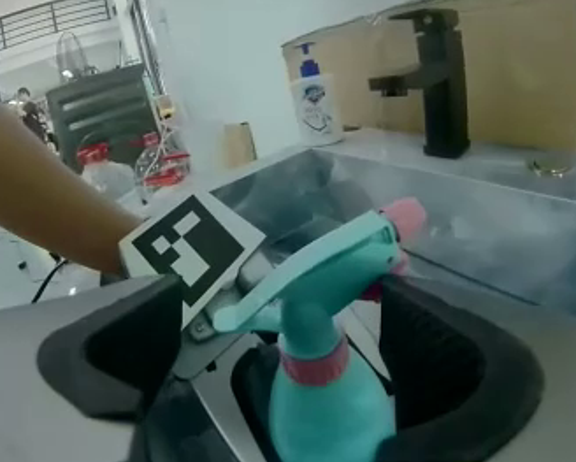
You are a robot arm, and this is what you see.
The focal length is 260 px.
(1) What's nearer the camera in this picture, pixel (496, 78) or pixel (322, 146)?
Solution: Pixel (496, 78), I think.
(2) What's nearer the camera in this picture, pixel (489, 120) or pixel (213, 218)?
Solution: Pixel (213, 218), I think.
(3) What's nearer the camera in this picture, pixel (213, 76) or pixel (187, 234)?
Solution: Pixel (187, 234), I think.
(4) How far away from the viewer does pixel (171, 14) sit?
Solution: Estimated at 118.6 centimeters.
